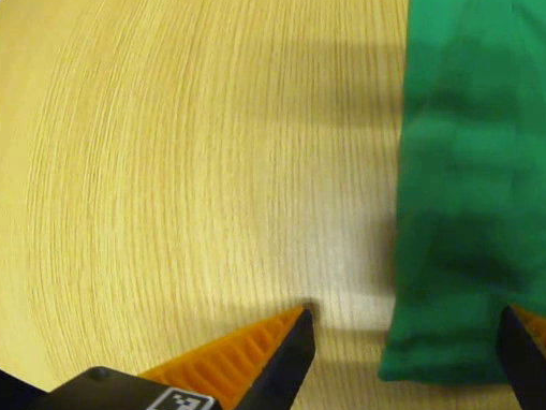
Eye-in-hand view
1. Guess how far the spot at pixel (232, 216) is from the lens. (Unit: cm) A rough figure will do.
16 cm
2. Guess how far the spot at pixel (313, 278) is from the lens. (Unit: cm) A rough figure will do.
15 cm
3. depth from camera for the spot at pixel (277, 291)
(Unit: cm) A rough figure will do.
15 cm
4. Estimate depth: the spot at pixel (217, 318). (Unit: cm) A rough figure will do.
16 cm
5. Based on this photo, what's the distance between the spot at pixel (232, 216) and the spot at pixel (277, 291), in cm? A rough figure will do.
4 cm
